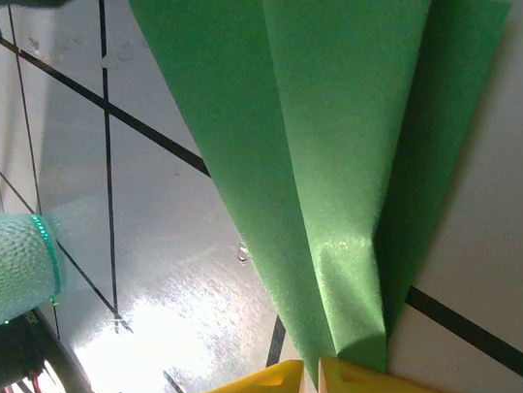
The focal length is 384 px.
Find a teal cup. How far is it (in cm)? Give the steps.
Location: (23, 267)
Edge pixels: (32, 214), (32, 309)
Apparent size = 309 − 214 = 95 px
True size ≈ 5.8 cm
Depth = focal length × true size / apparent size = 384 × 5.8 / 95 = 23.4 cm
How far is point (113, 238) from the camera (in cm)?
16.6
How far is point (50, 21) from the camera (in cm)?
15.4
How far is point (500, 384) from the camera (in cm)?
6.5
